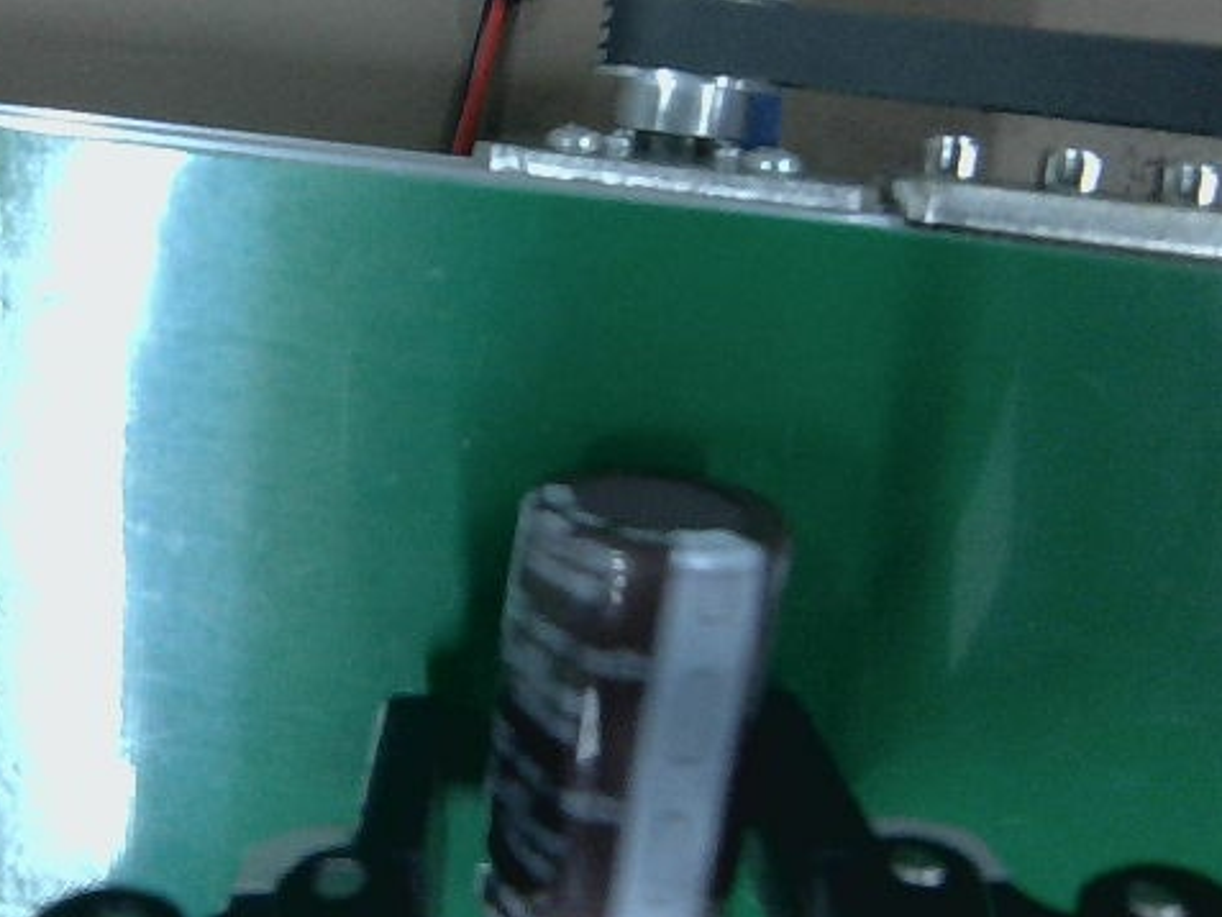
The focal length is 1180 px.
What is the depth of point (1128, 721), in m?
0.147
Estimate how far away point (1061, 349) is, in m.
0.139
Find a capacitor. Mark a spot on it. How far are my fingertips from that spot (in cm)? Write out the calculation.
Where the fingertips would meet: pixel (589, 763), depth ≈ 16.0 cm
Capacitor: pixel (644, 580), depth ≈ 12.7 cm
Ahead = object depth - fingertip depth = 12.7 - 16.0 = -3.3 cm
Right of the fingertips ≈ 0.4 cm
Down from the fingertips ≈ -3.2 cm
Total distance = √(ahead² + right² + down²) = √((-3.3)² + 0.4² + (-3.2)²) = 4.6 cm
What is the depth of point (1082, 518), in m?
0.143
